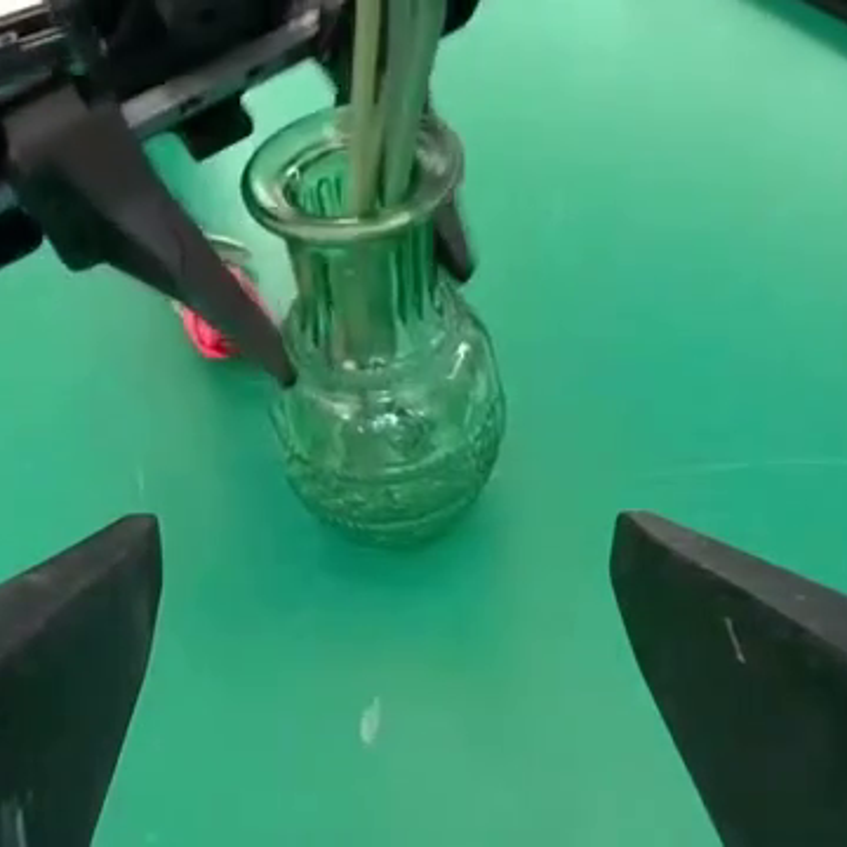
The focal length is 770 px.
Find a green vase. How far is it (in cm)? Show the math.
Pixel: (391, 410)
Edges: (337, 109), (411, 543)
Size in pixels = sqrt((411 - 337)**2 + (543 - 109)**2) = 440 px
Real size ~ 13.1 cm
Distance = focal length * real size / size in pixels = 770 * 13.1 / 440 = 22.9 cm
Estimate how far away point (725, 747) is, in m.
0.08
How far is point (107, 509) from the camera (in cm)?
28.8
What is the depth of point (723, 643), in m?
0.08
